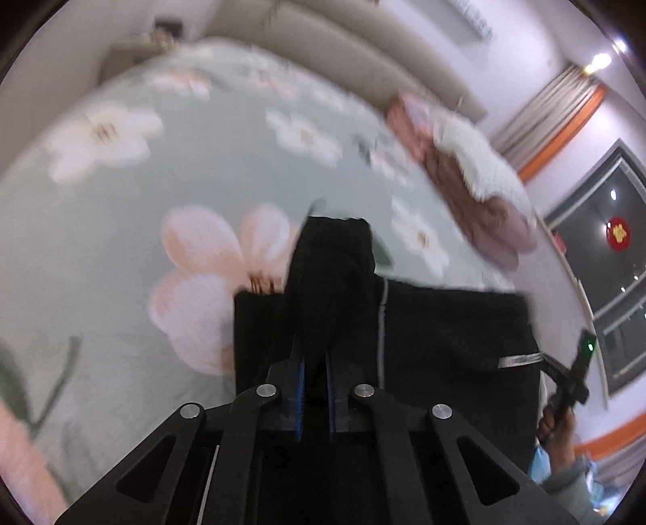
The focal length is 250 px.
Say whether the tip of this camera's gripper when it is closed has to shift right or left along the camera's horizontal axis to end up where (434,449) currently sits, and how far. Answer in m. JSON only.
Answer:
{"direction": "right", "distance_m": 0.035}

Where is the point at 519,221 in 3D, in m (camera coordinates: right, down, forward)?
(0.811, -0.217, 0.748)

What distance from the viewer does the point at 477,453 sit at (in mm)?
47

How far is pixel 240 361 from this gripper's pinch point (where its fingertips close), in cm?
6.3

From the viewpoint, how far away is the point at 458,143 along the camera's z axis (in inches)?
33.99

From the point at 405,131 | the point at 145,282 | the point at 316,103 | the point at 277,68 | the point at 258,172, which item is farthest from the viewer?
the point at 405,131

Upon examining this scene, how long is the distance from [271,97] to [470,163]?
76.1cm

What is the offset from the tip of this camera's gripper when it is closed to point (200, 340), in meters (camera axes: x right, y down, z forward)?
(-0.093, 0.017, 0.047)

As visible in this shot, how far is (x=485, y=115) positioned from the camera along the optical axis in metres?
1.310

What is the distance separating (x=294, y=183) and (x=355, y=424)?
1.159 feet

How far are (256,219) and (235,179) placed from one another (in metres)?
0.072

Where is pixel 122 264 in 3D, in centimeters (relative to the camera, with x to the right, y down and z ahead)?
(-16.8, -0.9, 16.6)

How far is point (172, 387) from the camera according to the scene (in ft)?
0.480

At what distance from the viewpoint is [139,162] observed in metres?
0.223

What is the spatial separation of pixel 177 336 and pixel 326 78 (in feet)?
4.849

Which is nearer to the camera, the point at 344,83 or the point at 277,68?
the point at 277,68

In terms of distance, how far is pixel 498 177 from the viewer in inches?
28.13

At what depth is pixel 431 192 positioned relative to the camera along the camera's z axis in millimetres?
838

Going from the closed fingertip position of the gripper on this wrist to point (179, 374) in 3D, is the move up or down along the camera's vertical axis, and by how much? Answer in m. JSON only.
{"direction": "down", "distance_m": 0.039}

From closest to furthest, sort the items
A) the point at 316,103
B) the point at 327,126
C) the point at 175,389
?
the point at 175,389 < the point at 327,126 < the point at 316,103

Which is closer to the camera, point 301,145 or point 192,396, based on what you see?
point 192,396

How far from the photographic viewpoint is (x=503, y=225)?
2.328ft

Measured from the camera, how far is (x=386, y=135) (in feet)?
3.253

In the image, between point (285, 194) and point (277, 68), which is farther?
point (277, 68)

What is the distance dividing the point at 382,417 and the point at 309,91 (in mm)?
1035

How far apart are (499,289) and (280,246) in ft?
2.900

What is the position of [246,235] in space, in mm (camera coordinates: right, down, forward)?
(-77, -42, 259)
